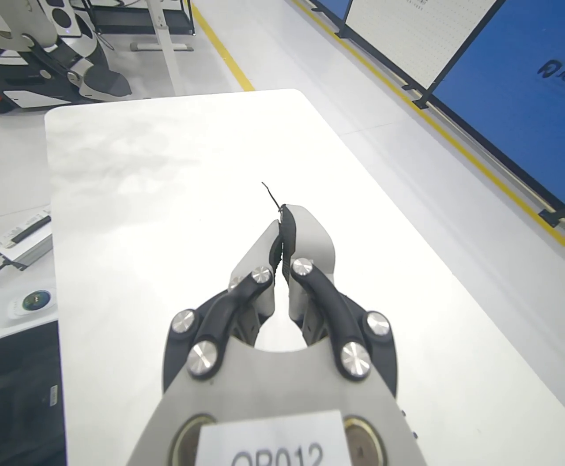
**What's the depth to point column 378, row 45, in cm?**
Estimated at 213 cm.

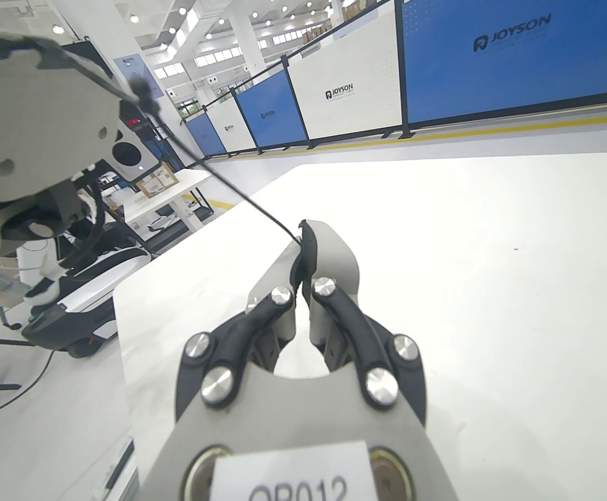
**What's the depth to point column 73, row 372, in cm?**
Estimated at 127 cm.

